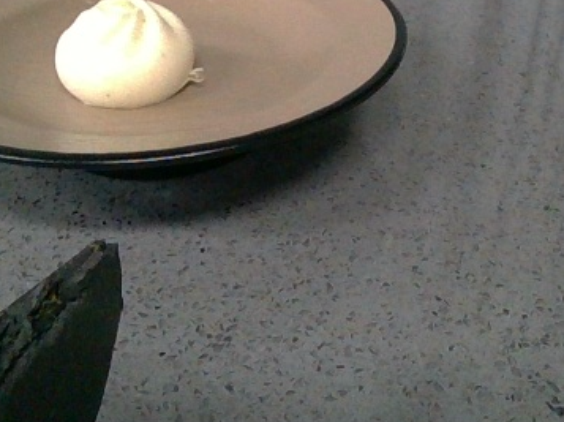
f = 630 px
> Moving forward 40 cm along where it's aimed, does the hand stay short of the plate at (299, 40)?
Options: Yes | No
No
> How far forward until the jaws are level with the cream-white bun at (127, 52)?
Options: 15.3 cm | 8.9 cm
15.3 cm
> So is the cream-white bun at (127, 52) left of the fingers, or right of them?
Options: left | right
left
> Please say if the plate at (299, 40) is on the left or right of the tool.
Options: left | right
left
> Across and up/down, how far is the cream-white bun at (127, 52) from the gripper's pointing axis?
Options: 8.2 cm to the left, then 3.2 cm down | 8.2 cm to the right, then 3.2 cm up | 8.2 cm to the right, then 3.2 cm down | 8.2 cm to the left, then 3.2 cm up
8.2 cm to the left, then 3.2 cm down
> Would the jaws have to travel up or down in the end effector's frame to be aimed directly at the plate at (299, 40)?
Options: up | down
down
